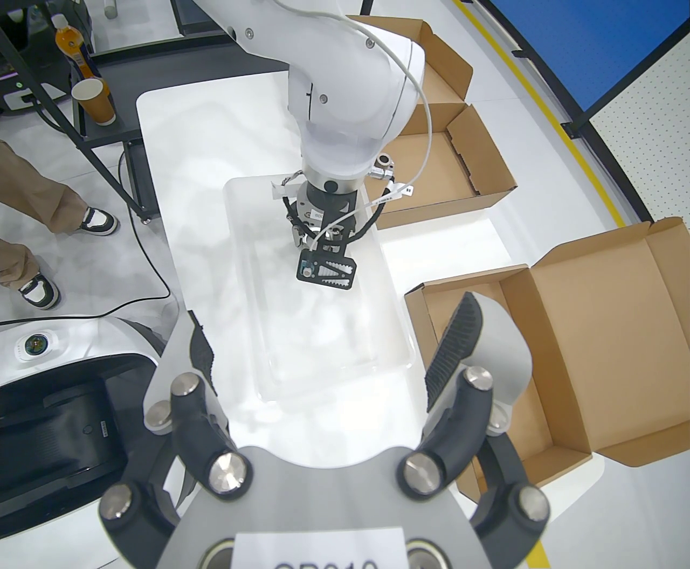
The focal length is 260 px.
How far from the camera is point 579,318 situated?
1.312ft

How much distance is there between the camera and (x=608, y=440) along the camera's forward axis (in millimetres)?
365

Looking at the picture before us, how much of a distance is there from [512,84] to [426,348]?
2000 mm

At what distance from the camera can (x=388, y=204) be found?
490 millimetres

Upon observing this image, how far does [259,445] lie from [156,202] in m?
1.052

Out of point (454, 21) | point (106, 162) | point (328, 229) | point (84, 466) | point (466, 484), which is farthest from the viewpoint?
point (454, 21)

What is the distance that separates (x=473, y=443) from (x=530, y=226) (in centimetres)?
154.4

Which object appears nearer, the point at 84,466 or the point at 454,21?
the point at 84,466

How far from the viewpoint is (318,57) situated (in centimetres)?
17.0

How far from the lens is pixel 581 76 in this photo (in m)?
1.245

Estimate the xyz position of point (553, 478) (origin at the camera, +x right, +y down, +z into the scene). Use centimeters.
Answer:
(30.5, 27.7, 34.0)

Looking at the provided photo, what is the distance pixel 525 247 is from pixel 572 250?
983 mm

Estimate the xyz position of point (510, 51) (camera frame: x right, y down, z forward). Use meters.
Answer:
(1.168, -1.564, 1.591)

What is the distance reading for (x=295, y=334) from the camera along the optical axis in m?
0.401

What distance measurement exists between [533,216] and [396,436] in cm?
139.3

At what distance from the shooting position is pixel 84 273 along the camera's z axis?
962 millimetres

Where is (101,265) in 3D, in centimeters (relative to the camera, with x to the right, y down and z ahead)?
(-93.0, -6.6, 98.1)

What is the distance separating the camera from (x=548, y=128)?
1476 millimetres

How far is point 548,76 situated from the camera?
1434 millimetres

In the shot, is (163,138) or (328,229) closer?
(328,229)

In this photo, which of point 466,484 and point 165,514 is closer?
point 165,514

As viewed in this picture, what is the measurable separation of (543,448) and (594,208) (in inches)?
64.23

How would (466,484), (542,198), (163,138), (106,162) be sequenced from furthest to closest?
(542,198), (106,162), (163,138), (466,484)
